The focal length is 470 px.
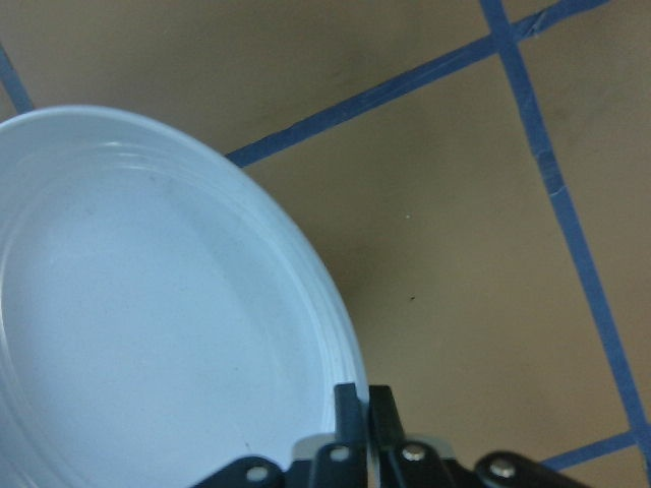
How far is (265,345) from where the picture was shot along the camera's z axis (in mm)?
180

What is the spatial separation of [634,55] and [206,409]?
26.0cm

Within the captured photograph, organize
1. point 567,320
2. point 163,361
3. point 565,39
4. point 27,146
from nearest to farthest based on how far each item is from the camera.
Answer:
1. point 27,146
2. point 163,361
3. point 565,39
4. point 567,320

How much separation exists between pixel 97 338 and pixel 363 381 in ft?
0.36

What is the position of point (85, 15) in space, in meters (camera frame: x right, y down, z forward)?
(-0.125, -0.118, 0.244)

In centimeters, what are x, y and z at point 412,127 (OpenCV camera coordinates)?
(4.4, -6.1, 24.6)

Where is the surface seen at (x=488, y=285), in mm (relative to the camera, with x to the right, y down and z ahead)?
(89, 23, 261)

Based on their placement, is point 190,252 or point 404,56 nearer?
point 190,252

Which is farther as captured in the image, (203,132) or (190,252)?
(203,132)

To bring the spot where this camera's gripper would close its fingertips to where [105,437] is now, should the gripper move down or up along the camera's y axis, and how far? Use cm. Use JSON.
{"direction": "down", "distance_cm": 2.3}

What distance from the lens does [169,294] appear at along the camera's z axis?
187 millimetres

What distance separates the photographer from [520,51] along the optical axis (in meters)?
0.24

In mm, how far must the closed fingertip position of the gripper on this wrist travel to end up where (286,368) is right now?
34

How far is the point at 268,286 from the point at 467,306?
134 millimetres

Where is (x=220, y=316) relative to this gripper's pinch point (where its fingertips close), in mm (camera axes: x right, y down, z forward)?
(-54, -29, 24)

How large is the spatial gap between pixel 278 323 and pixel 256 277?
1.9 centimetres

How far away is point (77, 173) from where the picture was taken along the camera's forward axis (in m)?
0.17

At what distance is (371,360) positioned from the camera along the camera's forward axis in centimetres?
27.3

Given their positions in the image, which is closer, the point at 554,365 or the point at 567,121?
the point at 567,121

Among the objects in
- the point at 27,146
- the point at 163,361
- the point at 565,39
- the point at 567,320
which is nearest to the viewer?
the point at 27,146

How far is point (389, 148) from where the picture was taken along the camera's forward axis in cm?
24.9

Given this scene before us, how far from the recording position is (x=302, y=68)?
0.799 feet

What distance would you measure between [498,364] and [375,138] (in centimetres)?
14.5

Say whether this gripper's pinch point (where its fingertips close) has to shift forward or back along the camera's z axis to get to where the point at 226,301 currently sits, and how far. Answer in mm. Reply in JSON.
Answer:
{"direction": "forward", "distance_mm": 23}

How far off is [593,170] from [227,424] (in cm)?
21.6

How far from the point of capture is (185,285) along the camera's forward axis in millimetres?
186

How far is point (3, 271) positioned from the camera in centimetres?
18.6
